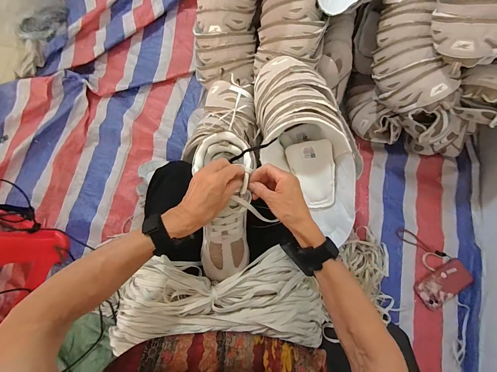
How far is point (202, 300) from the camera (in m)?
0.411
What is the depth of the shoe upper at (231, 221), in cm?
44.9
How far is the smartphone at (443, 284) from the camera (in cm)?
75.9
